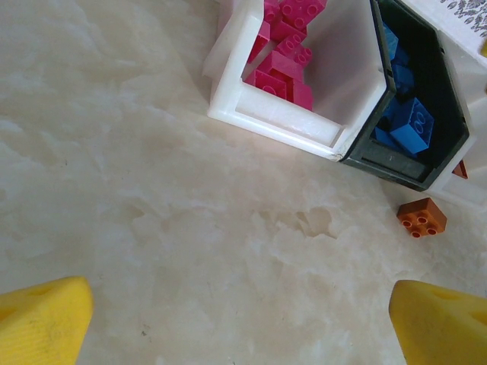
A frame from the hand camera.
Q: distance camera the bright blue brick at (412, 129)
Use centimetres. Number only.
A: 27.3
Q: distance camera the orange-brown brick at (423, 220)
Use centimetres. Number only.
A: 29.5
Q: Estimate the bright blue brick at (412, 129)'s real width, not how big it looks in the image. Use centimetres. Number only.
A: 4.3
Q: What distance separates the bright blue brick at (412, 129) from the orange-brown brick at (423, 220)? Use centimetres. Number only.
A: 9.2
